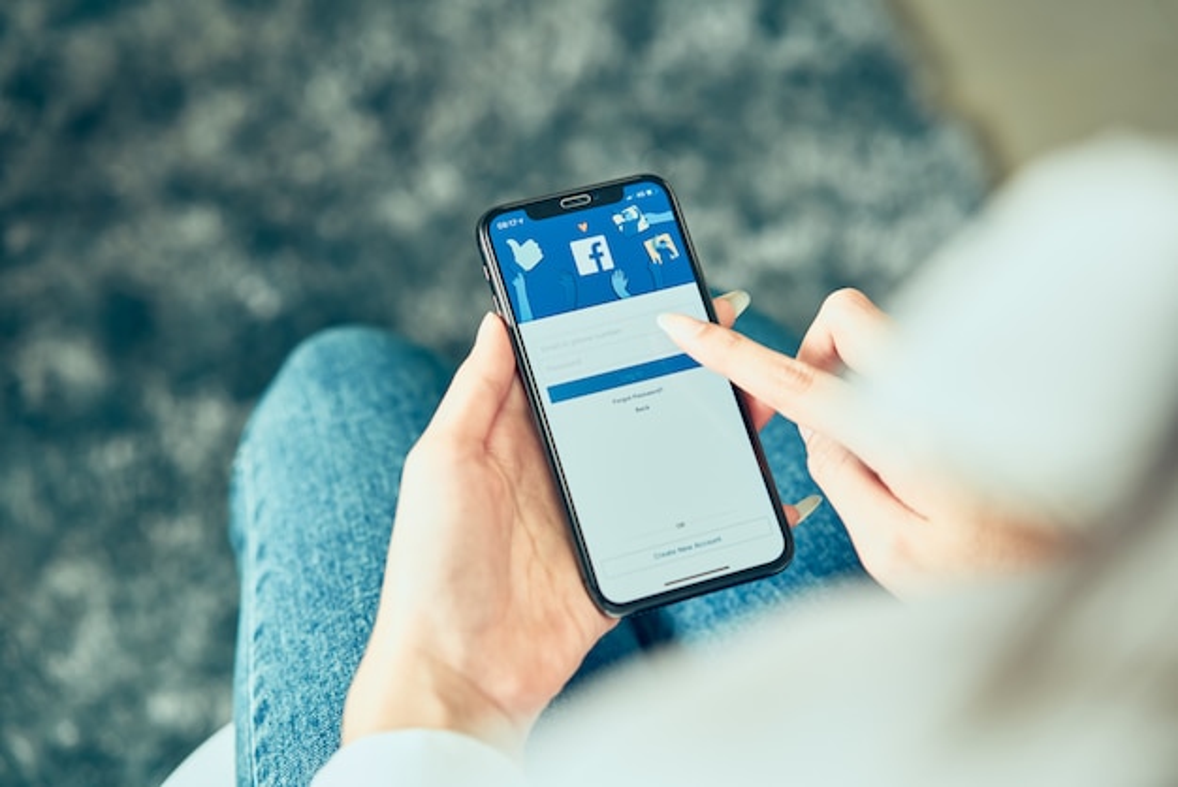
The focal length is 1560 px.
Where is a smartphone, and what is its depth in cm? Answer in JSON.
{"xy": [633, 394], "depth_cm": 51.1}
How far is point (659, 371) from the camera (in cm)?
51.3
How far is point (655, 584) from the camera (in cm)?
49.6
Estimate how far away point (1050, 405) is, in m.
0.30
